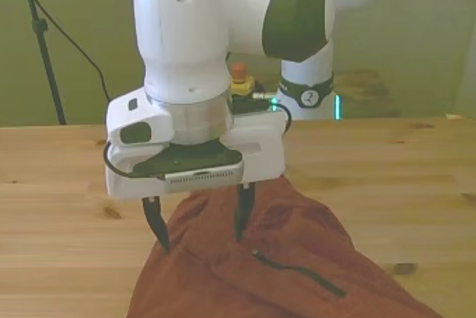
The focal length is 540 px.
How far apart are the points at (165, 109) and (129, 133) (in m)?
0.05
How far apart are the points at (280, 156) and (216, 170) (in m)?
0.07
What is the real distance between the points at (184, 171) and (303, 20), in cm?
20.5
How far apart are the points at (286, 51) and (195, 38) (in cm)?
10.5
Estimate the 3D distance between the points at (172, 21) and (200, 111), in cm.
9.4
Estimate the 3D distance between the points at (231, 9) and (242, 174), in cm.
18.2
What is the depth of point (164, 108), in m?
0.53
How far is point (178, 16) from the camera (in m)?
0.47
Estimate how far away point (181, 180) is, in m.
0.61
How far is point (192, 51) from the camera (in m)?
0.49
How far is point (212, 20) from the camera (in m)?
0.49
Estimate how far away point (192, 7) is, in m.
0.47
